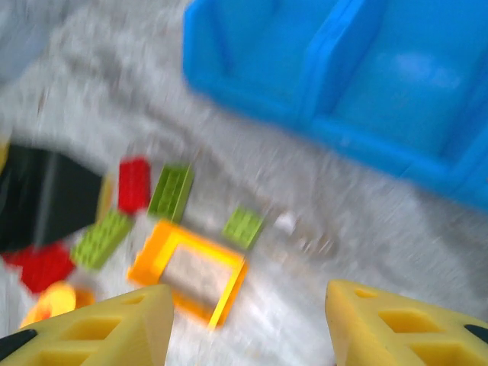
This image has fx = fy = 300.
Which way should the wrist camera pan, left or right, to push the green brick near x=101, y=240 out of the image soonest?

right

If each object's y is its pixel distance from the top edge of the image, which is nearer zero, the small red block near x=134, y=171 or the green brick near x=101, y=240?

the small red block

